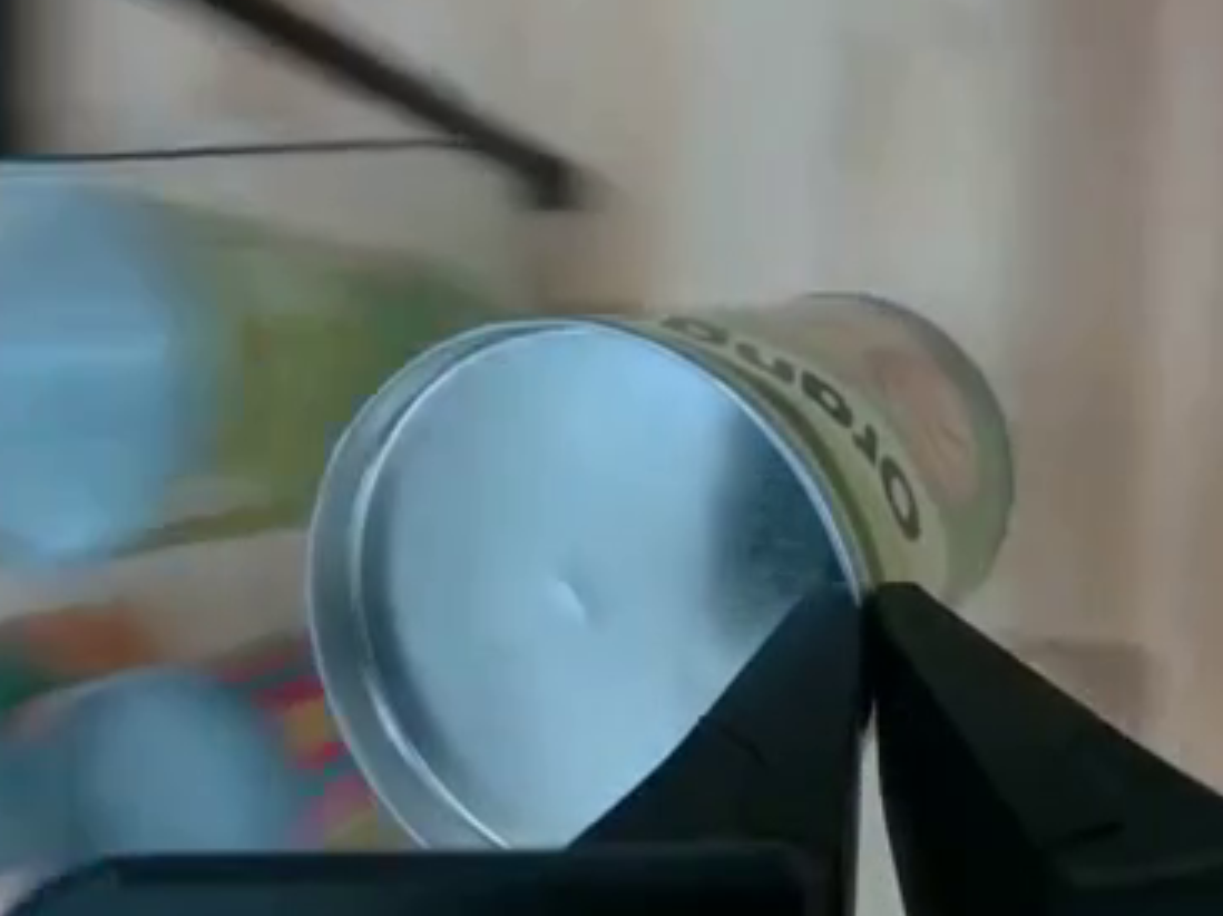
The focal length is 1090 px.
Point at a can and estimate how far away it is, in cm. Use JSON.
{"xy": [108, 352], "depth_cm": 16.2}
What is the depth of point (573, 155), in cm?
29.4
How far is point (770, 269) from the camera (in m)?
0.280
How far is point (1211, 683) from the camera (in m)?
0.253
